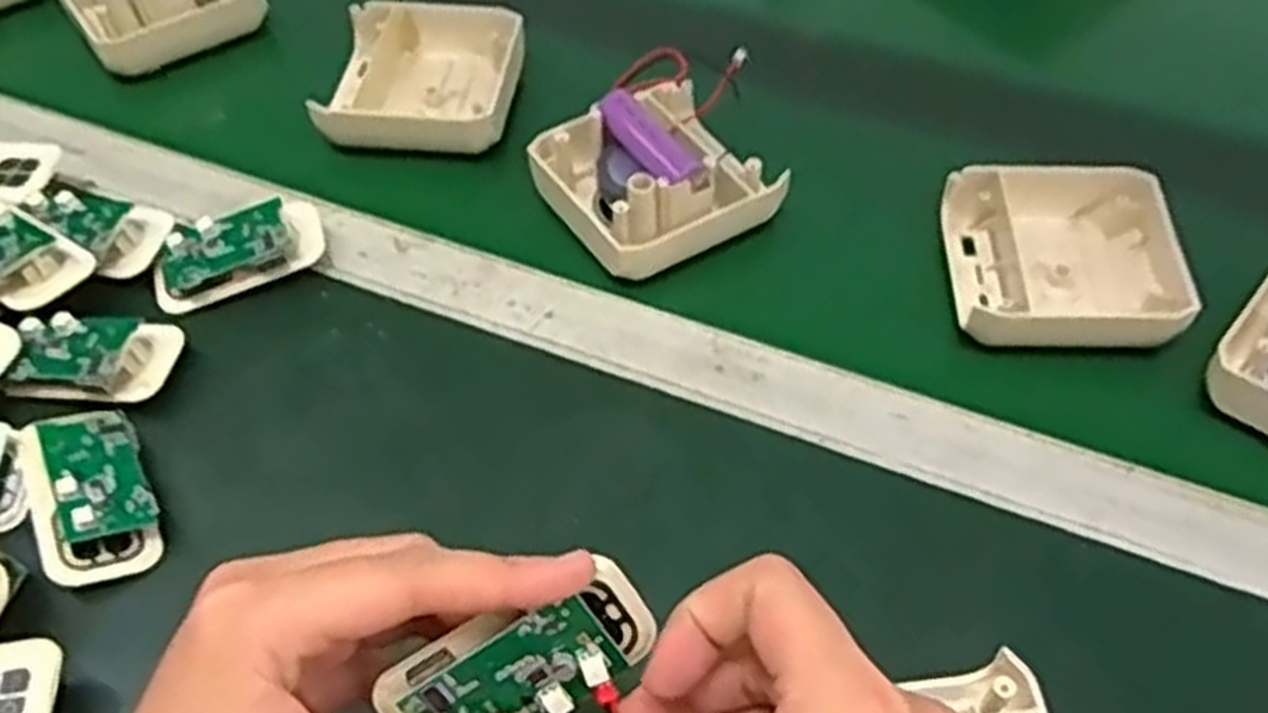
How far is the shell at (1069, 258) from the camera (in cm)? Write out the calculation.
Opposite edges: (945, 258), (1186, 258)
Real span ≈ 10.5 cm
Span in the image = 1186 - 945 = 241 px
Focal length ≈ 1080 px
Depth = focal length × real span / span in the image = 1080 × 10.5 / 241 = 47.1 cm
